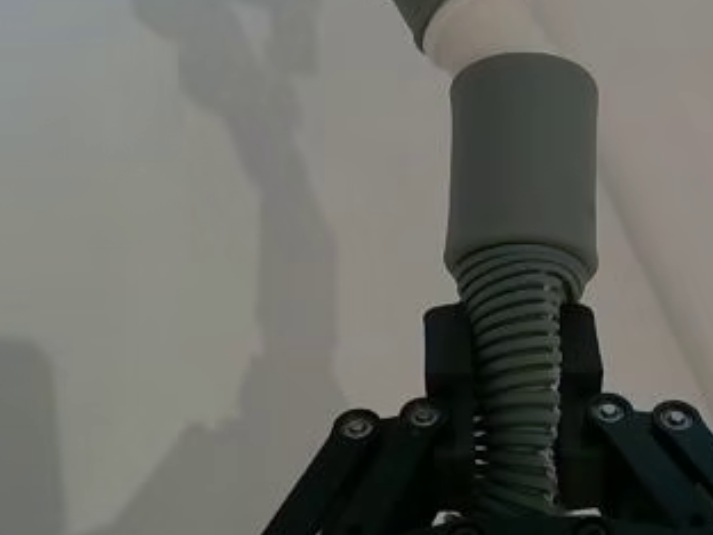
What is the depth value of the hose seen at (517, 341) (cm)?
Answer:
15.7
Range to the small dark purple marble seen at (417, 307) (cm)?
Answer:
not found
So which is further, the spot at pixel (151, 270) or the spot at pixel (483, 460)?
Answer:
spot at pixel (151, 270)
Give me the range from the camera to the spot at pixel (476, 446). [cm]
Answer:
15.3
